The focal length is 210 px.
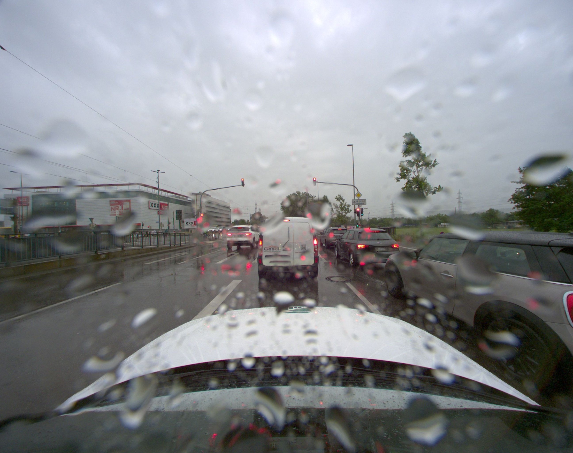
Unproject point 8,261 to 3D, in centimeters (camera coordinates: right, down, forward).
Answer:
(-843, 106, 642)

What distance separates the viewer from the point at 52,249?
759 centimetres

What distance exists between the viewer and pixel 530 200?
98.3 feet

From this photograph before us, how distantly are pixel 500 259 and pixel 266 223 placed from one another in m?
4.66

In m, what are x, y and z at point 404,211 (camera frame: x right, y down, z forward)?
(11.47, -1.38, 21.52)

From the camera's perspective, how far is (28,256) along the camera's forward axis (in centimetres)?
685

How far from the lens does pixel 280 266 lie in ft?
19.0

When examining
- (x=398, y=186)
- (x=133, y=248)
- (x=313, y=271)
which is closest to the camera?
(x=313, y=271)

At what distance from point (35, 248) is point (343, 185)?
72.1ft

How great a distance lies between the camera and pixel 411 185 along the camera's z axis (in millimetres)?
16595

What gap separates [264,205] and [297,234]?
1.18 meters

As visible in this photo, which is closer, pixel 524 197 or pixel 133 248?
pixel 133 248

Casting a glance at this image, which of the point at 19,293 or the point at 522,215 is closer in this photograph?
the point at 19,293

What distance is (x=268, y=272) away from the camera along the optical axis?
5.74 metres

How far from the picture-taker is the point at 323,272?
595 centimetres

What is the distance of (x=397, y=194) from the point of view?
21592 mm

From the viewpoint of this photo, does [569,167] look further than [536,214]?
No

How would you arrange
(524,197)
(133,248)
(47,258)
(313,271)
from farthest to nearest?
(524,197), (133,248), (47,258), (313,271)

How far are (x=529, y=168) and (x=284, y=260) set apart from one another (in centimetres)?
4251

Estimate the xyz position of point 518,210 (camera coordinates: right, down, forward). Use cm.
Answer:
(3266, -206, 3064)

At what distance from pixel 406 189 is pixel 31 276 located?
20.1 m

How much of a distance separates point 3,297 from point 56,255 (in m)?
1.86

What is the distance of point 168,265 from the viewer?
14.7 meters
